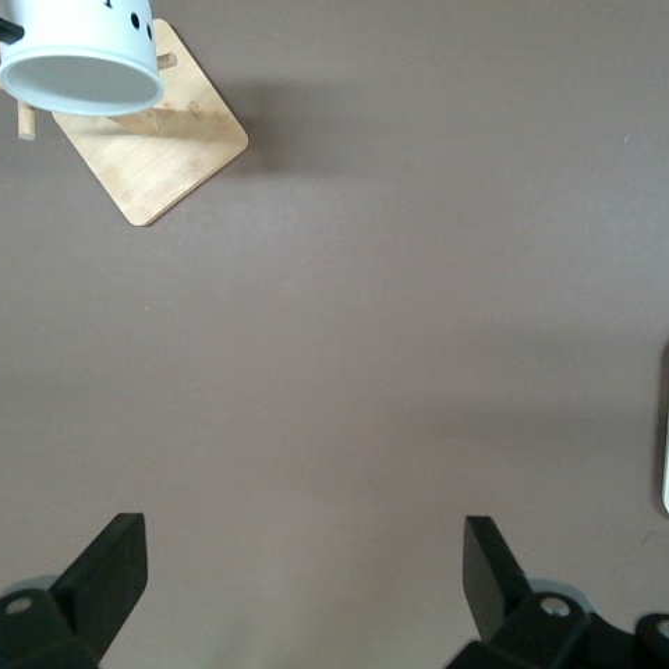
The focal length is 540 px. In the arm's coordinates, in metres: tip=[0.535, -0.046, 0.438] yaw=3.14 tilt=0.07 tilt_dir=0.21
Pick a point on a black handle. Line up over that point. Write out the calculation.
Black handle: at (2, 31)
Where the gripper would land: (357, 356)
Gap right in the image ≈ -0.160 m
Gap up in the image ≈ 0.208 m
Image right, in the arm's axes = (cos(yaw), sin(yaw)) = (cos(3.14), sin(3.14)) = (-1.000, 0.002)
Image up, in the arm's axes = (-sin(yaw), cos(yaw)) = (-0.002, -1.000)
Move = gap right · image right + gap up · image up = -0.160 · (-1.000, 0.002) + 0.208 · (-0.002, -1.000) = (0.160, -0.208) m
New position = tip + move = (0.535, -0.046) + (0.160, -0.208) = (0.695, -0.254) m
Distance to move = √(0.160² + (-0.208)²) = 0.262 m
Lined up before moving (within 0.02 m)? 0.262 ≥ 0.02, so no
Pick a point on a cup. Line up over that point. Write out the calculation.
Cup: at (75, 56)
Where the gripper would land: (357, 356)
Gap right in the image ≈ -0.132 m
Gap up in the image ≈ 0.201 m
Image right, in the arm's axes = (cos(yaw), sin(yaw)) = (cos(3.14), sin(3.14)) = (-1.000, 0.002)
Image up, in the arm's axes = (-sin(yaw), cos(yaw)) = (-0.002, -1.000)
Move = gap right · image right + gap up · image up = -0.132 · (-1.000, 0.002) + 0.201 · (-0.002, -1.000) = (0.132, -0.201) m
New position = tip + move = (0.535, -0.046) + (0.132, -0.201) = (0.667, -0.247) m
Distance to move = √(0.132² + (-0.201)²) = 0.240 m
Lined up before moving (within 0.02 m)? 0.240 ≥ 0.02, so no
